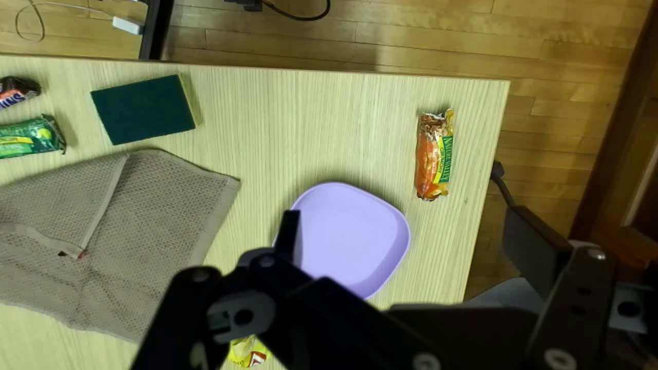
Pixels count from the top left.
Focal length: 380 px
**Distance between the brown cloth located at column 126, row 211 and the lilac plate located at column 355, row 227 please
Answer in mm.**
329

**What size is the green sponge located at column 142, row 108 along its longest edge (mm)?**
111

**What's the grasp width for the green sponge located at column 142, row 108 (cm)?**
6.9

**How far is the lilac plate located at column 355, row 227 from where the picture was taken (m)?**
0.561

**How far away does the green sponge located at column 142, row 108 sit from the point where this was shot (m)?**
0.467

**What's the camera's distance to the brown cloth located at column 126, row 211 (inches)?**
21.0

